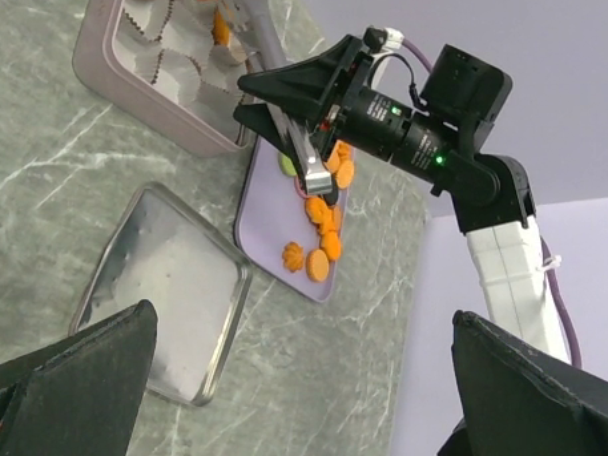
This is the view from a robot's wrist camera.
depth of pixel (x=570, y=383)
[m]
about 0.088 m
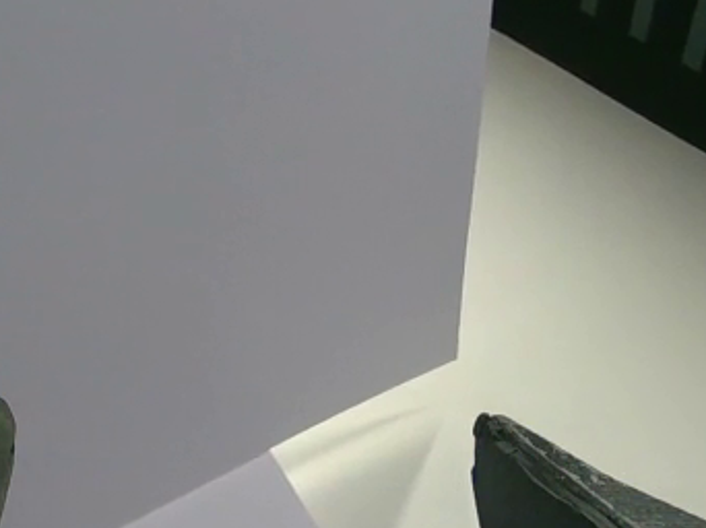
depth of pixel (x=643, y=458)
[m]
about 1.205 m
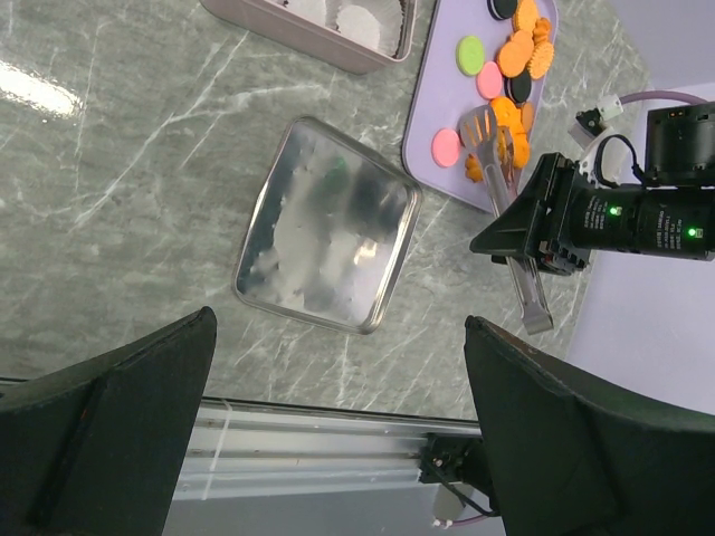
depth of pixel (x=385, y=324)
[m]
about 0.522 m
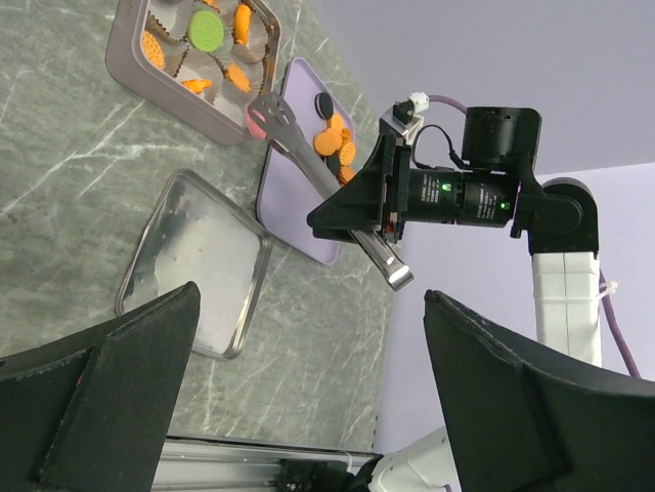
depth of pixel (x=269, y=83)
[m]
about 0.530 m
